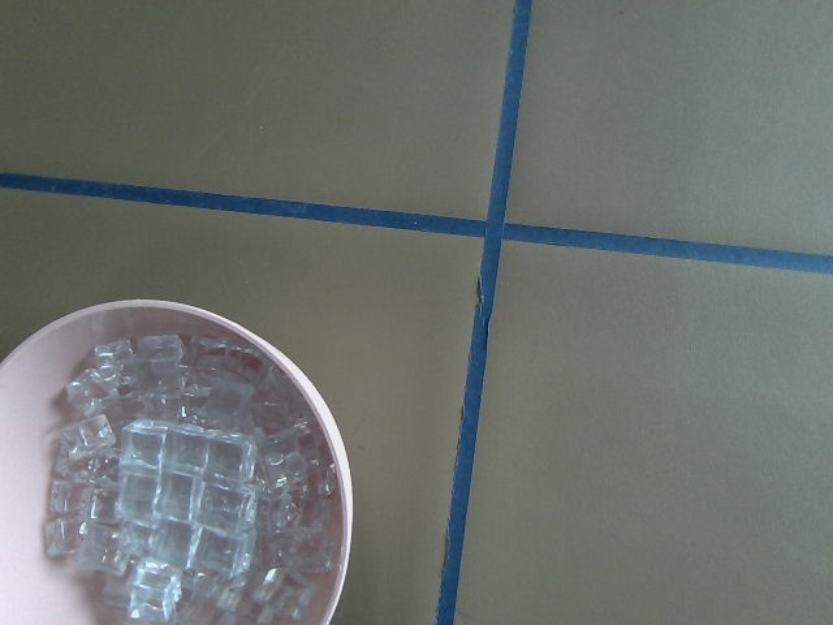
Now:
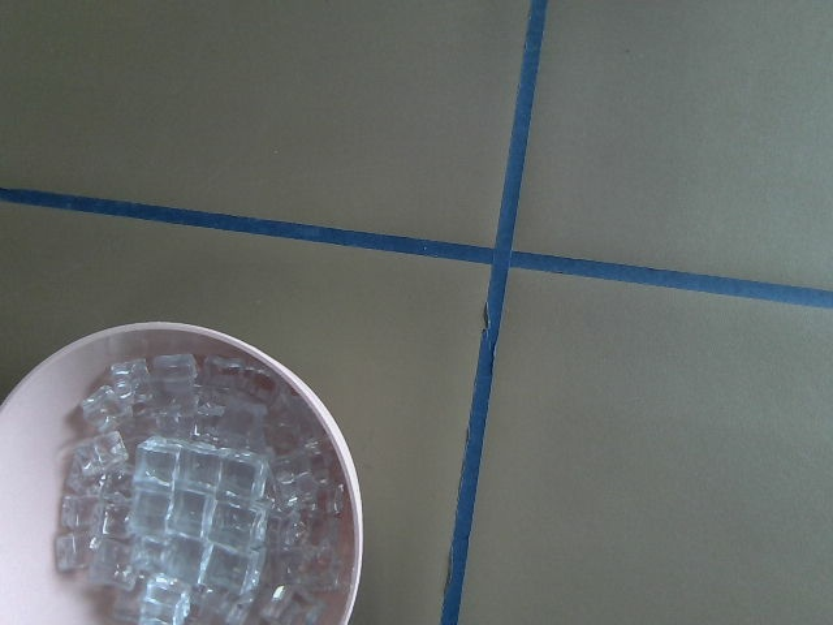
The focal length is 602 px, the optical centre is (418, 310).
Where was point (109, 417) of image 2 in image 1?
[95, 400]
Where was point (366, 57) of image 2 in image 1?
[351, 27]
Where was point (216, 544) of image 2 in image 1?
[205, 527]
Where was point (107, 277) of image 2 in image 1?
[93, 260]
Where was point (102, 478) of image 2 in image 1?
[89, 462]
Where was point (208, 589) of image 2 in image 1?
[199, 572]
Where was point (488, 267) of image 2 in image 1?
[481, 240]
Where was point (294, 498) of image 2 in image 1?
[283, 478]
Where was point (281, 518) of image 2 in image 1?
[271, 500]
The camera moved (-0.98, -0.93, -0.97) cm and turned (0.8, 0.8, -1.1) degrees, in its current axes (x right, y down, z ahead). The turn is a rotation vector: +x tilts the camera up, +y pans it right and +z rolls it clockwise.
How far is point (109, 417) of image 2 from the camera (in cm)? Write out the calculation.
Match in image 1: (95, 400)
Lens distortion: small
Without the rotation = (95, 400) rotated by (-0.8, -0.8, 1.1) degrees = (82, 403)
Parallax in x = 82 - 109 = -27 px
Pixels from centre = 82 - 418 = -336 px
Depth = (focal length * move right - pixels from centre * move ahead) / parallax = (602 * (-0.98) - (-336) * (-0.97)) / (-27) = (-589.96 - 325.92) / (-27) = -915.88 / (-27) = 33.9 cm
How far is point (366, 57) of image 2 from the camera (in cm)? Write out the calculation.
Match in image 1: (351, 27)
Lens distortion: small
Without the rotation = (351, 27) rotated by (-0.8, -0.8, 1.1) degrees = (348, 35)
Parallax in y = 35 - 57 = -22 px
Pixels from centre = 35 - 310 = -275 px
Depth = (focal length * move down - pixels from centre * move ahead) / parallax = (602 * (-0.93) - (-275) * (-0.97)) / (-22) = (-559.86 - 266.75) / (-22) = -826.61 / (-22) = 37.6 cm
